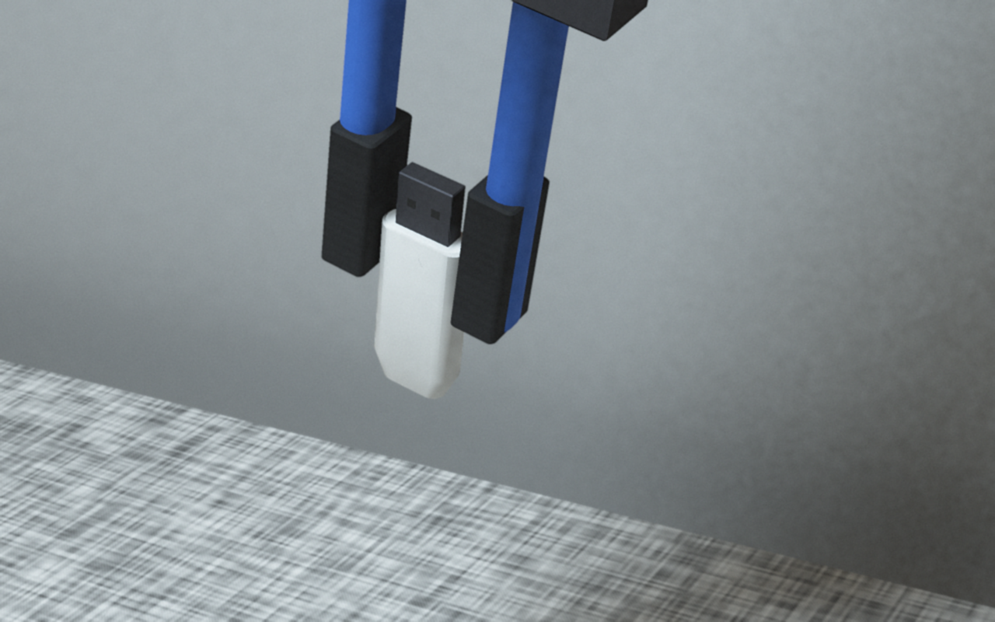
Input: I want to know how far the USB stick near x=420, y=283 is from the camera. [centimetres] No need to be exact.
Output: 35 centimetres
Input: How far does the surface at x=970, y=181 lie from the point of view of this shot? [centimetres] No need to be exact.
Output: 53 centimetres
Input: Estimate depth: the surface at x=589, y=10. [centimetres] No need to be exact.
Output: 29 centimetres
